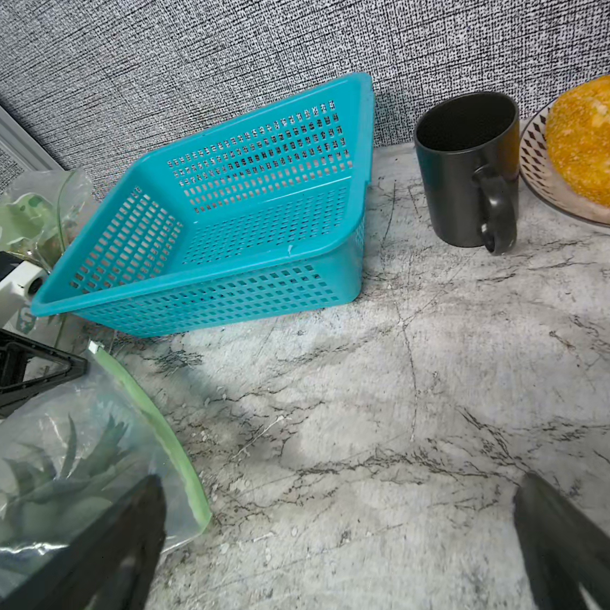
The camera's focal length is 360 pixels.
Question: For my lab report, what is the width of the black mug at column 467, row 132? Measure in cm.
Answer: Measured across, the black mug at column 467, row 132 comes to 7.7 cm.

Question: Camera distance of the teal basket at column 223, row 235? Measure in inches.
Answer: Seen from the camera, the teal basket at column 223, row 235 lies at a depth of 20.3 in.

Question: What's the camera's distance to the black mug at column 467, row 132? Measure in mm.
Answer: The distance from the camera to the black mug at column 467, row 132 is 329 mm.

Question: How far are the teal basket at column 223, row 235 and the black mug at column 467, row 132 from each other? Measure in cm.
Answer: The straight-line distance between the teal basket at column 223, row 235 and the black mug at column 467, row 132 is 34.5 cm.

